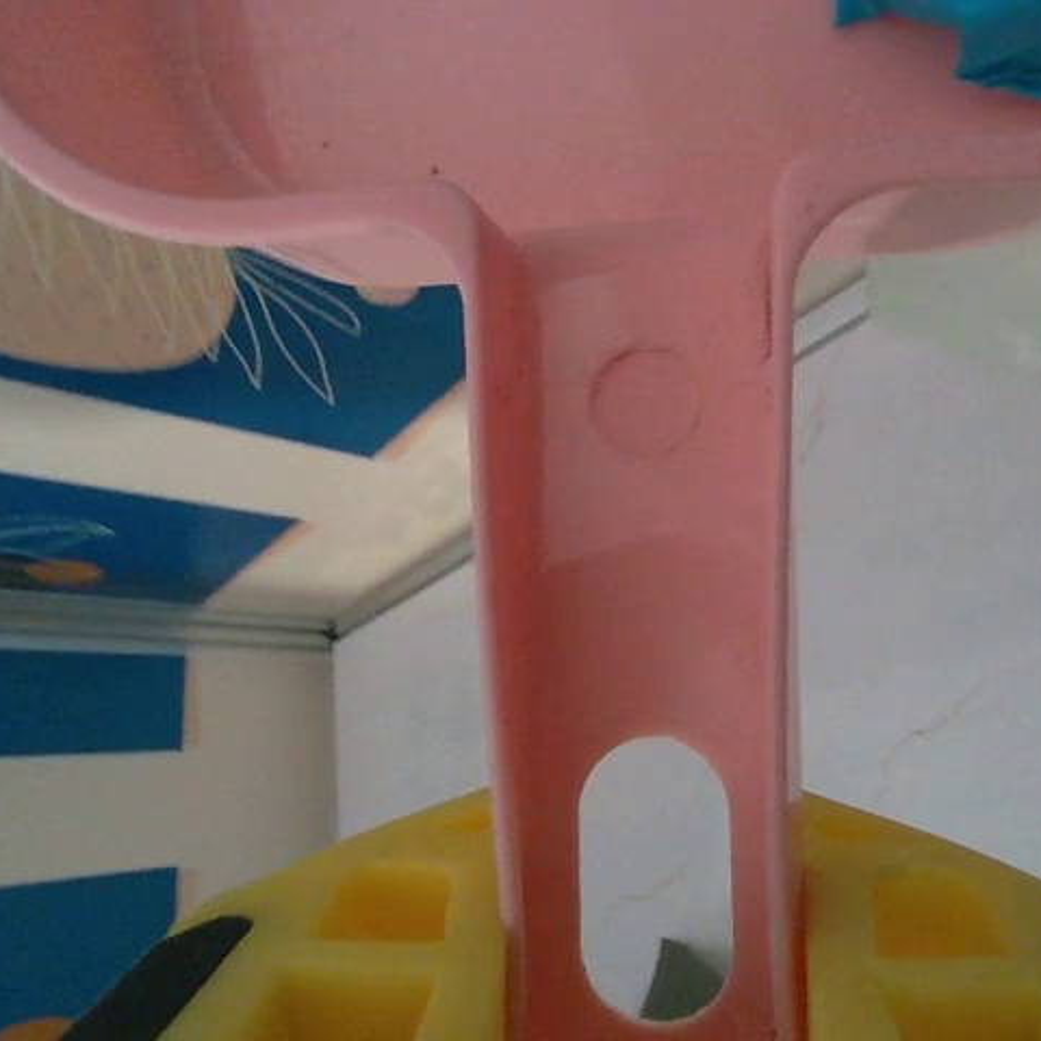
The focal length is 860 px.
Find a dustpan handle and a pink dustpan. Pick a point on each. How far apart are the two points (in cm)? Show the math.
Dustpan handle: at (632, 352), depth: about 7.1 cm
Pink dustpan: at (660, 152), depth: about 9.9 cm
Offset across the image: about 2.9 cm
Depth offset = 9.9 - 7.1 = 2.8 cm
Straight-line distance = sqrt(offset across the image^2 + depth offset^2) = sqrt(2.9^2 + 2.8^2) = 4.0 cm
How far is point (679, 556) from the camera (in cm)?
7.3
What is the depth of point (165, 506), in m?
0.661
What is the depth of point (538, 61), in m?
0.100
